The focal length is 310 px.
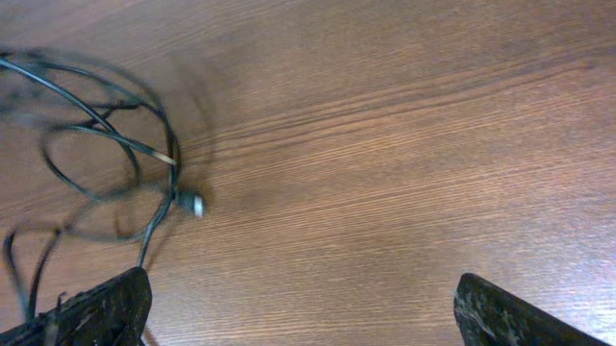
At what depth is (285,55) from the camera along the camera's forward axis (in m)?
0.347

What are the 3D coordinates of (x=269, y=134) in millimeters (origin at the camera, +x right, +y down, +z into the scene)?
(-37, -40, 328)

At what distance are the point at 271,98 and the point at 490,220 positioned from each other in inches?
9.33

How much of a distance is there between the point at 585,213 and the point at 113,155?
0.478m

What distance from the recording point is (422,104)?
0.289 m

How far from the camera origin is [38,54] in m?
0.485

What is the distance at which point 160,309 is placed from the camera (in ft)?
1.034

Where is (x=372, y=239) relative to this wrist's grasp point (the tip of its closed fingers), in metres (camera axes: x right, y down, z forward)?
(0.058, 0.024, 0.178)

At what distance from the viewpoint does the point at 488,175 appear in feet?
0.846

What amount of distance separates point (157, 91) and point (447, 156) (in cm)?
34.2

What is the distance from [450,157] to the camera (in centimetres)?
27.0

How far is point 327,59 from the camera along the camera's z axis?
330 millimetres

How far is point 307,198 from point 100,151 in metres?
0.284

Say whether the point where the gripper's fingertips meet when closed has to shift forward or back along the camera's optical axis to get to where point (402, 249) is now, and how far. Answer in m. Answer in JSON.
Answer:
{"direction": "forward", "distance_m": 0.168}

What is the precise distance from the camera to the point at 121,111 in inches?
15.78

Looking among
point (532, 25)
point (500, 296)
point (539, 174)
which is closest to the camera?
point (500, 296)

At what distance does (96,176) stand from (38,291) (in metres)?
0.149

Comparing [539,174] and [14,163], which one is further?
[14,163]

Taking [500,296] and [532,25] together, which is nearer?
[500,296]

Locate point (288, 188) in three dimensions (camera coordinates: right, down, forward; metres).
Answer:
(-0.017, 0.016, 0.307)

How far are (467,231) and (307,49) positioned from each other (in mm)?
240

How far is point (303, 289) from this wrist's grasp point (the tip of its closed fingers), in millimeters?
197

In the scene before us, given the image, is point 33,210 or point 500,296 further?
point 33,210

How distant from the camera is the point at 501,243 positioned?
0.243m

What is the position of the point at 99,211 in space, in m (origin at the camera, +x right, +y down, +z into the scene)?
(-0.246, 0.047, 0.370)

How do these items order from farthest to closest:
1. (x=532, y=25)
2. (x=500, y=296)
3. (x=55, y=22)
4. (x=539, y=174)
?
(x=55, y=22) > (x=532, y=25) > (x=539, y=174) > (x=500, y=296)

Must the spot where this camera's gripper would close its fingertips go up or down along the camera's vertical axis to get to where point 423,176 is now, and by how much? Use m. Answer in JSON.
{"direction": "up", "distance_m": 0.031}
